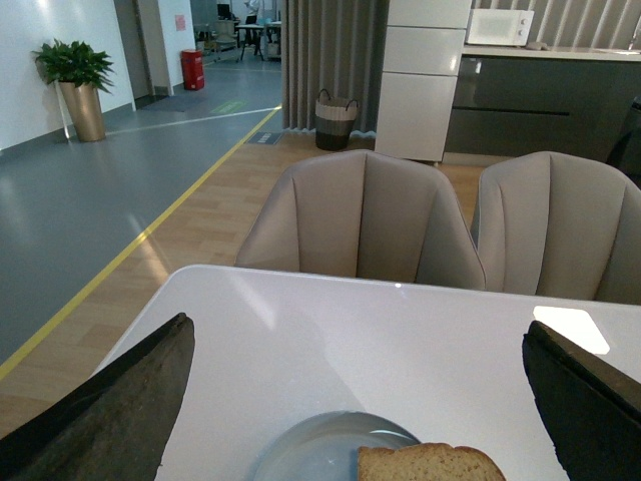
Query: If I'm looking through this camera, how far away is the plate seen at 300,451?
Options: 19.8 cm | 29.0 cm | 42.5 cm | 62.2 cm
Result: 42.5 cm
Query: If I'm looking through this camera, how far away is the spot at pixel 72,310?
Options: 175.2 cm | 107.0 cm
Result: 175.2 cm
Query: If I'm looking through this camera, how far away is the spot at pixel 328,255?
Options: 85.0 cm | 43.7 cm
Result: 85.0 cm
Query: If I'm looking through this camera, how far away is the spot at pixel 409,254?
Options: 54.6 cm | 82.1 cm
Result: 82.1 cm
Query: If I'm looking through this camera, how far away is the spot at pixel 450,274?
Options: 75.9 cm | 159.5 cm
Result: 75.9 cm
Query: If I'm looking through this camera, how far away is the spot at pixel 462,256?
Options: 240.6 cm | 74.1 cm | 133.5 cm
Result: 74.1 cm
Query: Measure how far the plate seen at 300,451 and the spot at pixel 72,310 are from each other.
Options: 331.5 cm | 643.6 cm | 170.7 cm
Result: 170.7 cm
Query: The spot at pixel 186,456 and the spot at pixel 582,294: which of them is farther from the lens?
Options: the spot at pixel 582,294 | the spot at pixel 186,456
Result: the spot at pixel 582,294
